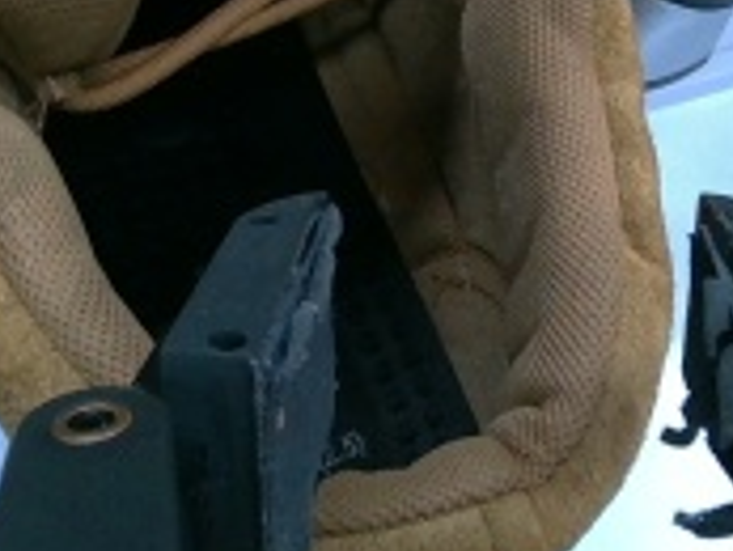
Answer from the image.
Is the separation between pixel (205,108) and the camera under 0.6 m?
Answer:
yes
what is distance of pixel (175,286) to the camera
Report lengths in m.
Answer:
0.211 m
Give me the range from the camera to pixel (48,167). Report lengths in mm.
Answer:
114 mm
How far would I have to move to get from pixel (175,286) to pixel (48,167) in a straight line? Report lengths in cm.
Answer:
9.8 cm
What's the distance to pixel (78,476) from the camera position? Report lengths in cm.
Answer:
6.6 cm
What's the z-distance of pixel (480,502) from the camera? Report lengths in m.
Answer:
0.108 m
